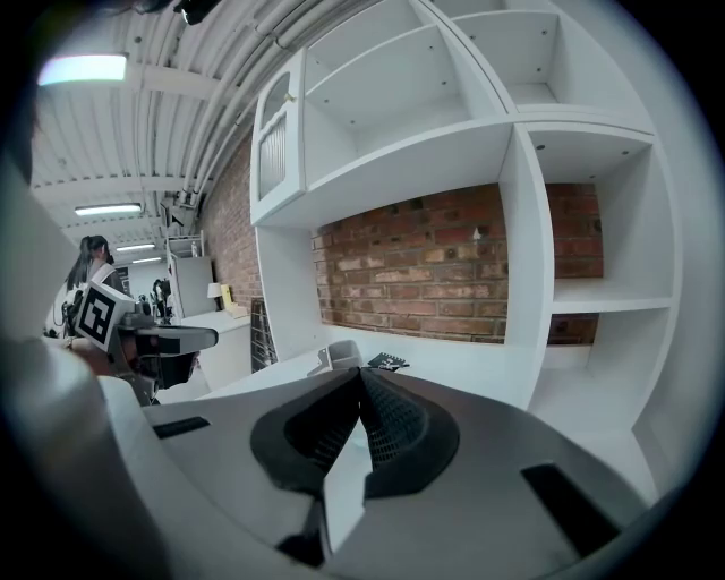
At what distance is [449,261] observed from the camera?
0.50 metres

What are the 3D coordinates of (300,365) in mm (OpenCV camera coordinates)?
(-218, 286, 561)

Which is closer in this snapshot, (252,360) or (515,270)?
(515,270)

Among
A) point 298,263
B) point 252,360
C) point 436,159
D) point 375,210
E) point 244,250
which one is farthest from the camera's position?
point 244,250

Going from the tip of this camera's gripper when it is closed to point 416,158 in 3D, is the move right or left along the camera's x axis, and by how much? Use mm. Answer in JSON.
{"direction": "right", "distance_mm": 104}

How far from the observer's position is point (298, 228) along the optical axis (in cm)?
66.3

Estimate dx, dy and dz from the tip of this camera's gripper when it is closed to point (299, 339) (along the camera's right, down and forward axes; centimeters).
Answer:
(-24.7, 16.7, 55.3)

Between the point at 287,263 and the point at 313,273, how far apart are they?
133mm

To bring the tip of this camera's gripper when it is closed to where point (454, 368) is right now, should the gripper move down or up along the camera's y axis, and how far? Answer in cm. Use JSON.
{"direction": "down", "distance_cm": 18.5}

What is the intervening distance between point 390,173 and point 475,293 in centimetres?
41.6

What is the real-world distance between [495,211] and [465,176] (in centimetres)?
17.7

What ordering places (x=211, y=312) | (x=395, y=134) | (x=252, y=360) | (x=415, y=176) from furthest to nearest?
1. (x=211, y=312)
2. (x=252, y=360)
3. (x=395, y=134)
4. (x=415, y=176)

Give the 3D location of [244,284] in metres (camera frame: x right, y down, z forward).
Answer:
(-1.097, -0.005, 1.416)

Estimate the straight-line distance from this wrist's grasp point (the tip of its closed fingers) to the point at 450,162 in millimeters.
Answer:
371

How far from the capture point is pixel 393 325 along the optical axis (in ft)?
2.10

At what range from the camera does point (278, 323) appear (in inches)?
23.03

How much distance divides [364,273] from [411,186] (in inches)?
14.75

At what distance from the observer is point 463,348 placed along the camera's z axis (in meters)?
0.42

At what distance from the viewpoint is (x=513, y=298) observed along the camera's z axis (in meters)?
0.30

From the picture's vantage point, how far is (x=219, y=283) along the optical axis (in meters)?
1.81

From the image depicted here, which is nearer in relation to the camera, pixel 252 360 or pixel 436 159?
pixel 436 159

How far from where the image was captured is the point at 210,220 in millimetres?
2017

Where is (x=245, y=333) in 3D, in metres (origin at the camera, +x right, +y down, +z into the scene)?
(-0.937, 0.388, 1.197)

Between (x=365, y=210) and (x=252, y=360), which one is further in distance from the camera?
(x=252, y=360)

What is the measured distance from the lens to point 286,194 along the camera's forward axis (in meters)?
0.37

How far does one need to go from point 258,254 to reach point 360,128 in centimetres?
57.2

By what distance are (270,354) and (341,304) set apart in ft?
2.86
